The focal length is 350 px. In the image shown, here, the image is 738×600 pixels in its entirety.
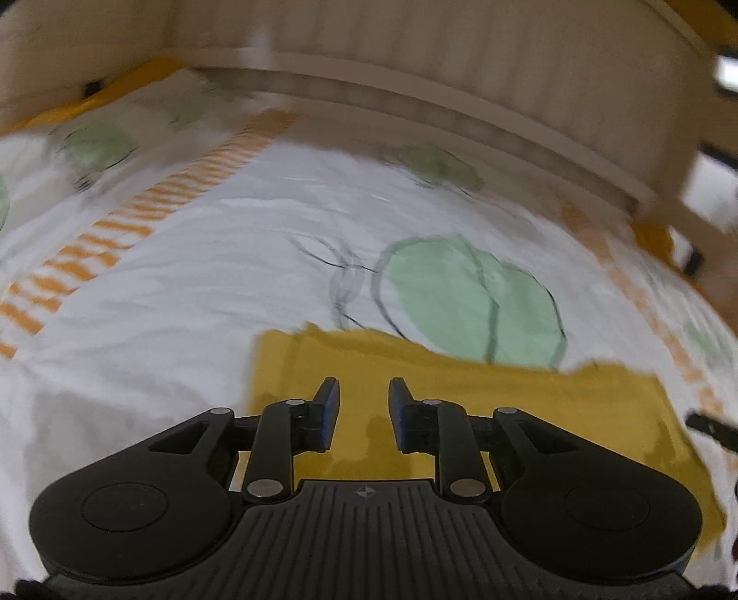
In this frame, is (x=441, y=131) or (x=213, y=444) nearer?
(x=213, y=444)

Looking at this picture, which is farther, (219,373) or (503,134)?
(503,134)

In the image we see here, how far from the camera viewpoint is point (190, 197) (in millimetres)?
409

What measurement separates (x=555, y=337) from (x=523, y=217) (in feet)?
1.425

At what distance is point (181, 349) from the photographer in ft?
0.729

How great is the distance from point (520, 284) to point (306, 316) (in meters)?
0.288

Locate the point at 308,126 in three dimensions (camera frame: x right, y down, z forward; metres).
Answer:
(-0.139, -0.451, 0.758)

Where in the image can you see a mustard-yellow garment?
[461, 397]

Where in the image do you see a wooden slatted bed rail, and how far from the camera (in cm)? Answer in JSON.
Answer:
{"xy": [415, 60], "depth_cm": 81.5}

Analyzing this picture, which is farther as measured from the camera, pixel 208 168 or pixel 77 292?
pixel 208 168

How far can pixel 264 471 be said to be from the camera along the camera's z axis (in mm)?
66

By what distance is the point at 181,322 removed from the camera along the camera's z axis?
0.242m

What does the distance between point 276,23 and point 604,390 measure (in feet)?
3.836

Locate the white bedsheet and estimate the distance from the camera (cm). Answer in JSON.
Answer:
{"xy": [194, 286], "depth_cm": 28.0}

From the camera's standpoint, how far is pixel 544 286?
422 millimetres

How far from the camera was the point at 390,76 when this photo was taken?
82.3 centimetres

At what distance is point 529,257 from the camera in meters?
0.508

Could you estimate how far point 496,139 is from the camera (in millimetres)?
934

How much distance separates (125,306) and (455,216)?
0.506 meters

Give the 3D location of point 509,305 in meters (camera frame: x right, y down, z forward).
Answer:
(0.169, -0.004, 0.375)
